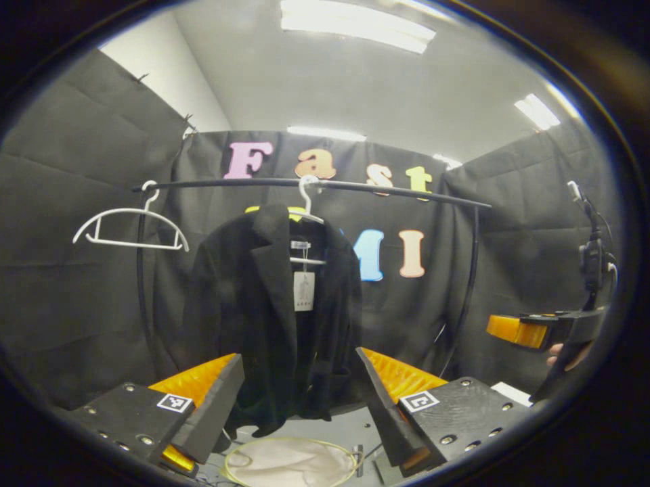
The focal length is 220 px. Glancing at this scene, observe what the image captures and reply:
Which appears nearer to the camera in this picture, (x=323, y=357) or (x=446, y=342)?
(x=323, y=357)

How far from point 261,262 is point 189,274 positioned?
35.14 inches

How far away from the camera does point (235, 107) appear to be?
1.949 meters

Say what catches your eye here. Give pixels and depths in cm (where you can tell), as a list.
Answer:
- empty white hanger [129, 226]
- black rail [338, 184]: 43.5 cm
- laundry hamper [290, 461]
- black blazer [270, 311]: 31.1 cm

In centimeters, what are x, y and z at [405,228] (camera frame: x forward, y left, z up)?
(106.5, -41.8, 8.5)

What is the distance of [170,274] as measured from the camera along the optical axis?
36.58 inches

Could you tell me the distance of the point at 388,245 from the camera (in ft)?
3.526

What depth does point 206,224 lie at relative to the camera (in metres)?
1.027

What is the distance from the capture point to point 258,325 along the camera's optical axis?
30.5 centimetres

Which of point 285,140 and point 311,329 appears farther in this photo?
point 285,140

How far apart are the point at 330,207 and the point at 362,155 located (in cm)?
41.5

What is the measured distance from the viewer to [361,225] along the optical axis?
111.5cm

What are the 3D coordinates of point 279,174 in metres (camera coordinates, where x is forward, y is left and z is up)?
(1.188, 0.254, 0.459)

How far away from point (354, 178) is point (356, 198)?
13.0 cm

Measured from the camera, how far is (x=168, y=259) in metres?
0.934

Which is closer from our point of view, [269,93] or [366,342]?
[366,342]

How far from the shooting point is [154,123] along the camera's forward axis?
0.770 meters

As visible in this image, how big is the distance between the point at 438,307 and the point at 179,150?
1894 mm
